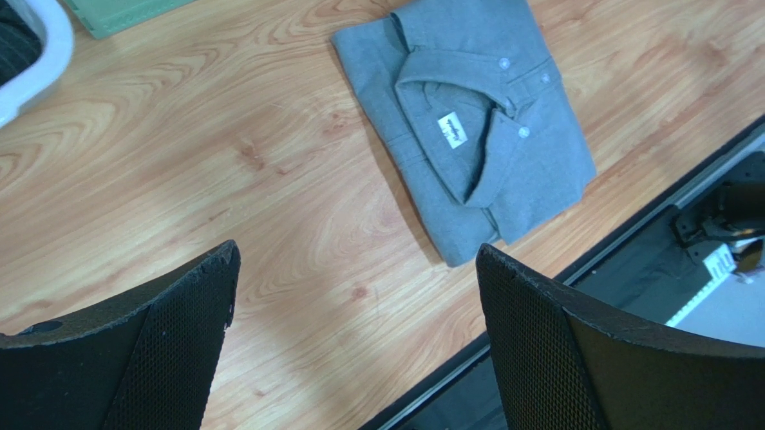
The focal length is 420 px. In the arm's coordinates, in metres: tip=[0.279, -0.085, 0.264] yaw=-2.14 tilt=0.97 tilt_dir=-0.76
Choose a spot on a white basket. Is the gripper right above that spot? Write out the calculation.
White basket: pixel (10, 105)
Where the gripper would land: (283, 240)
Gap right in the picture ~ -0.177 m
Gap up in the picture ~ 0.082 m
Picture right, in the arm's axes = (cos(yaw), sin(yaw)) = (cos(-2.14), sin(-2.14)) = (-0.539, -0.842)
Picture up, in the arm's axes = (-sin(yaw), cos(yaw)) = (0.842, -0.539)
Move = gap right * picture right + gap up * picture up = -0.177 * (-0.539, -0.842) + 0.082 * (0.842, -0.539) = (0.164, 0.105) m
New position = tip + move = (0.279, -0.085) + (0.164, 0.105) = (0.443, 0.020) m
Length of the move = sqrt(0.164**2 + 0.105**2) = 0.195 m
Lined up (within 0.02 m)? 0.195 >= 0.02, so no
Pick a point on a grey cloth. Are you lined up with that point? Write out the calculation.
Grey cloth: pixel (494, 161)
Where the gripper would land: (283, 240)
Gap right in the picture ~ 0.212 m
Gap up in the picture ~ 0.084 m
Picture right, in the arm's axes = (cos(yaw), sin(yaw)) = (cos(-2.14), sin(-2.14)) = (-0.539, -0.842)
Picture up, in the arm's axes = (-sin(yaw), cos(yaw)) = (0.842, -0.539)
Move = gap right * picture right + gap up * picture up = 0.212 * (-0.539, -0.842) + 0.084 * (0.842, -0.539) = (-0.044, -0.224) m
New position = tip + move = (0.279, -0.085) + (-0.044, -0.224) = (0.235, -0.309) m
Length of the move = sqrt((-0.044)**2 + (-0.224)**2) = 0.228 m
Lined up (within 0.02 m)? 0.228 >= 0.02, so no
